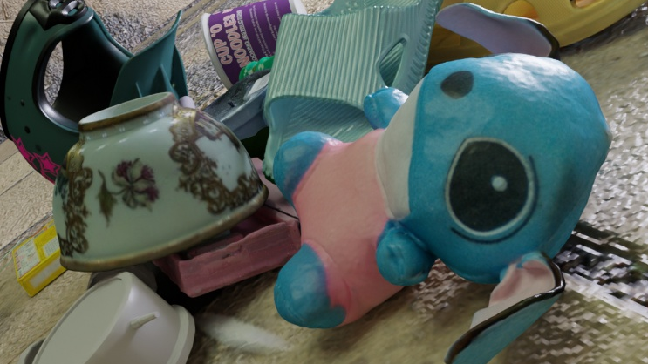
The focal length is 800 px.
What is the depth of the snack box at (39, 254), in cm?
93.3
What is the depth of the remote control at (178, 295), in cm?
63.3
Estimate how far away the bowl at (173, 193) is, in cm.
58.4
